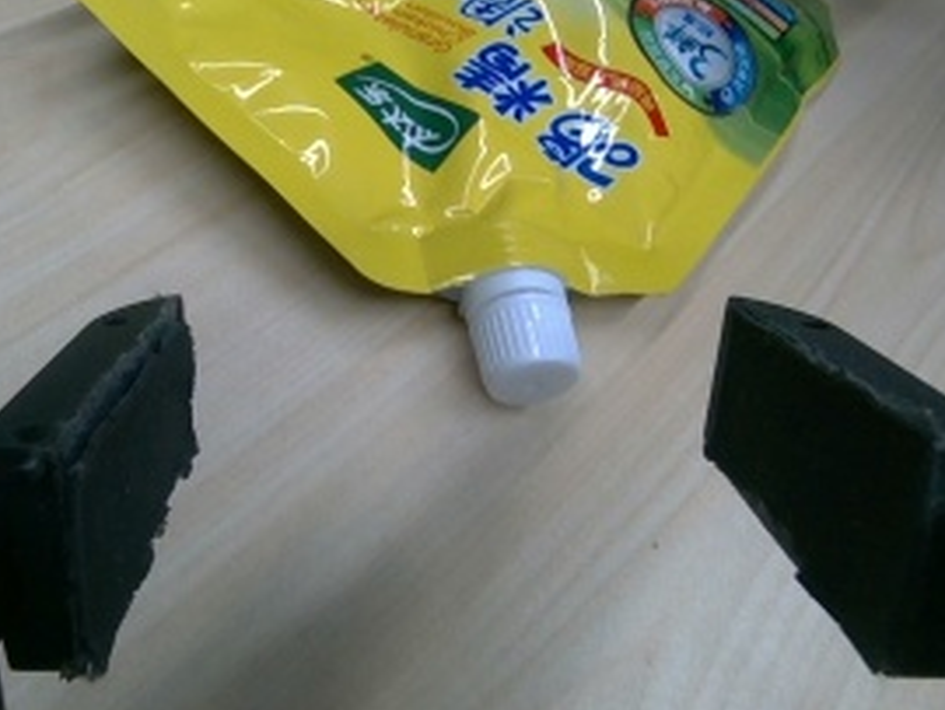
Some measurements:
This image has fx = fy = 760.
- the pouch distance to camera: 186 mm
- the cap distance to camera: 146 mm
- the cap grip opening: 21 mm
